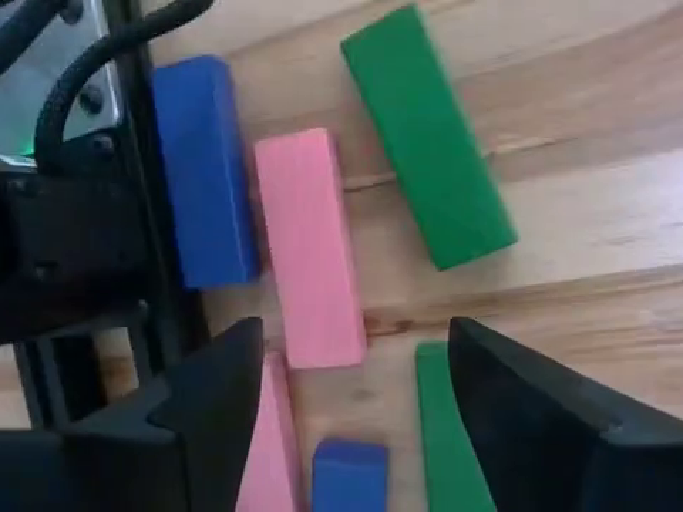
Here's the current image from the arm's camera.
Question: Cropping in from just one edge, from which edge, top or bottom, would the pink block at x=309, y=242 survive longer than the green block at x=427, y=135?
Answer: Top

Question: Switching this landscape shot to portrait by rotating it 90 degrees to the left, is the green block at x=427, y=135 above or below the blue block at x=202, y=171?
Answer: Above

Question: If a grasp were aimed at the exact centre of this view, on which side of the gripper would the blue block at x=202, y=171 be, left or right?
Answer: Left

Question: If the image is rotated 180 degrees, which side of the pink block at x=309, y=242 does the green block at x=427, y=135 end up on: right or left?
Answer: Left

